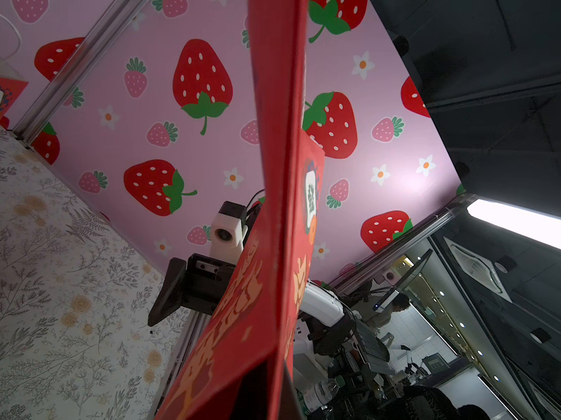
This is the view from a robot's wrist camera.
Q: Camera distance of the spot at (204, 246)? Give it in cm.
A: 77.4 cm or so.
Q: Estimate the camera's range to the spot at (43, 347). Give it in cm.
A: 38.7 cm.
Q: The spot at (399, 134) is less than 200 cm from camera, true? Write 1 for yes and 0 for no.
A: 1
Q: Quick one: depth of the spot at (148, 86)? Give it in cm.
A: Around 65.1 cm.
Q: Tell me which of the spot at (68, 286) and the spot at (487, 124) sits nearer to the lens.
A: That would be the spot at (68, 286).
